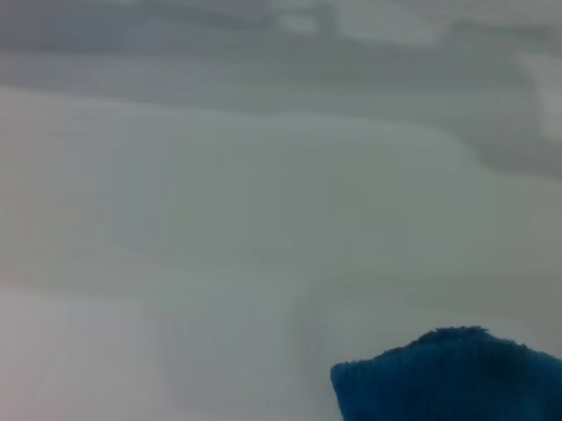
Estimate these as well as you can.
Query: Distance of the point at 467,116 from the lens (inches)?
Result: about 12.0 in
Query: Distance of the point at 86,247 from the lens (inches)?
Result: about 10.6 in
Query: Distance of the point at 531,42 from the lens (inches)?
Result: about 13.1 in
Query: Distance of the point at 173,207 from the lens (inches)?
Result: about 11.0 in
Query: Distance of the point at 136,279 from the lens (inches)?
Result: about 10.2 in
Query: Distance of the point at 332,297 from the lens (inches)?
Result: about 10.0 in
